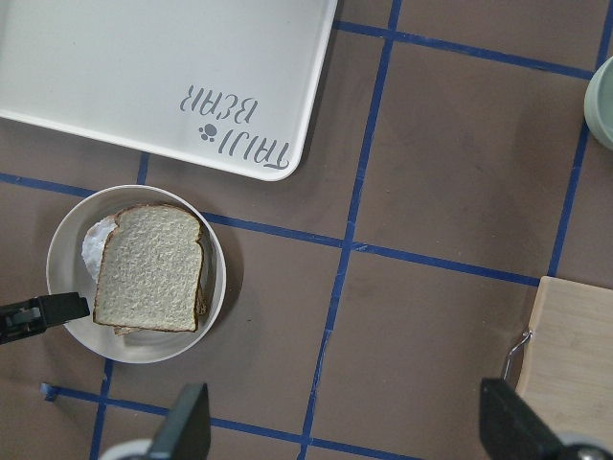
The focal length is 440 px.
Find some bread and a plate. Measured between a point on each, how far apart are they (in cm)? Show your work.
Bread: pixel (147, 287), depth ≈ 48.3 cm
Plate: pixel (141, 347), depth ≈ 51.4 cm
Gap in the image plane ≈ 7.6 cm
Depth gap = 51.4 - 48.3 = 3.1 cm
Distance = √(gap in the image plane² + depth gap²) = √(7.6² + 3.1²) = 8.2 cm
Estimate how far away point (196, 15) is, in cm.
49.1
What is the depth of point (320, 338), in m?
0.519
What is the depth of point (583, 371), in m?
0.503
